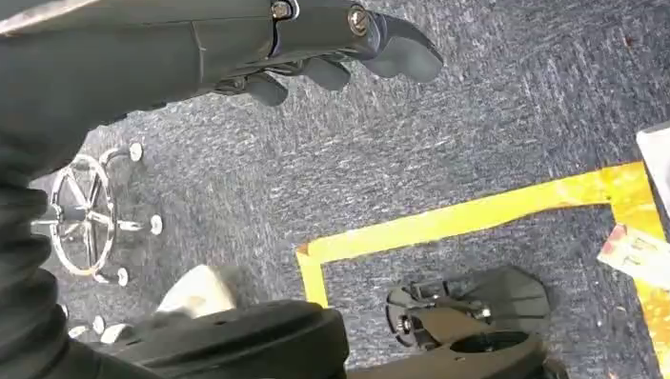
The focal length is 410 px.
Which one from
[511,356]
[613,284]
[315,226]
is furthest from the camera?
[315,226]

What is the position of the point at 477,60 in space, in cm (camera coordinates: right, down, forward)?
(21.1, -19.1, 60.0)

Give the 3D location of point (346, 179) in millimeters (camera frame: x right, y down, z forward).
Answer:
(19, -18, 709)

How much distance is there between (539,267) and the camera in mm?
553

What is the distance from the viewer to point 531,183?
560 mm

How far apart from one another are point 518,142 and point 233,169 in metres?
0.544

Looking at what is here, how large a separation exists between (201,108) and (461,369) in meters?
0.829

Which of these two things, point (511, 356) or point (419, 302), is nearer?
point (511, 356)

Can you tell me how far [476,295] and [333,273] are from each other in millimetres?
242

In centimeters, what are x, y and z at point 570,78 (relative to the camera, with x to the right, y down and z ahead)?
(31.2, -14.8, 53.9)

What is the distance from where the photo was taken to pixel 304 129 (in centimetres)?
75.7

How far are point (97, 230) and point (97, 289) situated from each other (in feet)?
0.531

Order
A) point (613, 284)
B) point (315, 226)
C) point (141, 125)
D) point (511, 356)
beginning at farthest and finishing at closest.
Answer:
point (141, 125) > point (315, 226) > point (613, 284) > point (511, 356)

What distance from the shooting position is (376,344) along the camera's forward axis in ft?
2.203

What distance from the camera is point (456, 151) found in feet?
2.010

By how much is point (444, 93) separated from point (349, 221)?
0.852ft

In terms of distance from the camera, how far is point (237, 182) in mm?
838

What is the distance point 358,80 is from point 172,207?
20.93 inches

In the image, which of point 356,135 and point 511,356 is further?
point 356,135

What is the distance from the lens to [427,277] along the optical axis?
631 mm

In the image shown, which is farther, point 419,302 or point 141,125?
point 141,125

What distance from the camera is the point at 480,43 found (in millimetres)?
599

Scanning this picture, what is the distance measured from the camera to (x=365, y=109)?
0.693 metres
